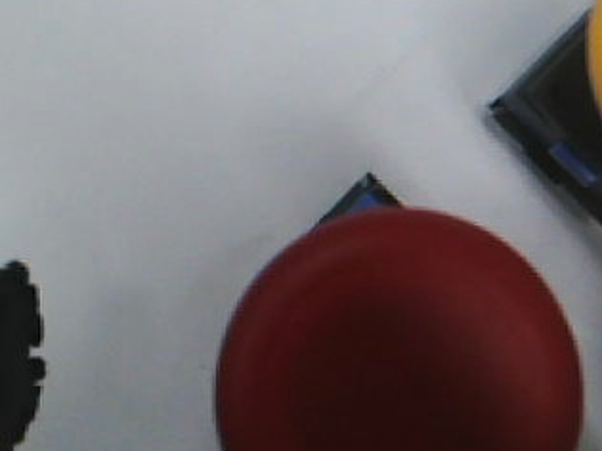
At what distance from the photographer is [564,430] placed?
0.098m

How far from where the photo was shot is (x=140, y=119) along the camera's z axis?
174 millimetres

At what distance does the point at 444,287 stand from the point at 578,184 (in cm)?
5.8

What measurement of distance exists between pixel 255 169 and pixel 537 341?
8.6cm

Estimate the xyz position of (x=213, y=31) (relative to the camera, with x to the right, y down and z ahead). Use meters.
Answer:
(-0.016, -0.036, 0.173)

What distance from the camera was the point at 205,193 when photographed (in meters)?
0.174

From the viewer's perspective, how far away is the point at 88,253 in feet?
0.578

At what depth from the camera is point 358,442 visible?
99 mm

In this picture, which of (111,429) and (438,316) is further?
(111,429)

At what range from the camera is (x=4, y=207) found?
0.580ft

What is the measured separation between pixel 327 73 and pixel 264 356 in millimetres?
83

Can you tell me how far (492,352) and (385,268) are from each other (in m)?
0.014

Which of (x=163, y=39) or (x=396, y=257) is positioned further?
(x=163, y=39)

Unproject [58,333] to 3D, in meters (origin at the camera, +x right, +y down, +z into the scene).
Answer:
(-0.044, 0.019, 0.177)

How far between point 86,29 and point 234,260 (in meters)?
0.051

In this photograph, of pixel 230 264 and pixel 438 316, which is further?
pixel 230 264

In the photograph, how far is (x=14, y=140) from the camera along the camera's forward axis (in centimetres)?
17.6

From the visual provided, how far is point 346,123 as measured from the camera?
17.2cm

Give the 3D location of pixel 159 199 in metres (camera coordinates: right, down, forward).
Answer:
(-0.026, -0.005, 0.175)

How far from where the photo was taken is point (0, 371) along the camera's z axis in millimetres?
110
